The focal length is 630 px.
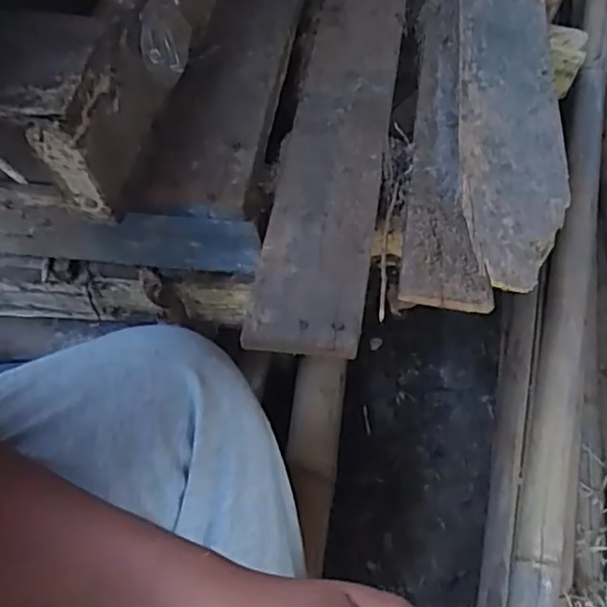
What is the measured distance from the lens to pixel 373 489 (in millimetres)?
833

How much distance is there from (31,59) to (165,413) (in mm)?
229

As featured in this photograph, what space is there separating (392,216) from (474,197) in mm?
67

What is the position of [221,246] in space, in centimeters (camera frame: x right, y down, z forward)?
(-6.4, -4.8, 52.7)

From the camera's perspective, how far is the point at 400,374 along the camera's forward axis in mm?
910

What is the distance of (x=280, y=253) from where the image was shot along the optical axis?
46.0cm

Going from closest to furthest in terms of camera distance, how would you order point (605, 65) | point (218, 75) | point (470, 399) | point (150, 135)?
point (150, 135) < point (218, 75) < point (605, 65) < point (470, 399)

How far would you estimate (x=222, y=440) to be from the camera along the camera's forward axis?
0.454 m

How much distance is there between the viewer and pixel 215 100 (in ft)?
1.710

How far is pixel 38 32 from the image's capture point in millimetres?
397

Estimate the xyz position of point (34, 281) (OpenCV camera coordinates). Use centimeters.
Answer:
(-25.7, -2.5, 65.5)

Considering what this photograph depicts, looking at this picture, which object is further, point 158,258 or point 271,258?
point 158,258

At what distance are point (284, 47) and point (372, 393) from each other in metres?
0.517

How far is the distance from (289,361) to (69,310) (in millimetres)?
266

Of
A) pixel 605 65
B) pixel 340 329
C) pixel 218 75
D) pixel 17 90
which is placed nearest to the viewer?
pixel 17 90

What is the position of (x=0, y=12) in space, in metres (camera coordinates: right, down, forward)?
(-0.183, -0.180, 0.402)

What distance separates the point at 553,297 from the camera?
605 mm

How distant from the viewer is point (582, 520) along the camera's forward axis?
2.074ft

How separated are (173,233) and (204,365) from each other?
122 mm

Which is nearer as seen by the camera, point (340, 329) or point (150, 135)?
point (340, 329)

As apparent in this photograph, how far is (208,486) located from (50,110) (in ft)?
0.822

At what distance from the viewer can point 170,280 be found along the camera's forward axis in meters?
0.602

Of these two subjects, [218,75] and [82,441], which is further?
[218,75]
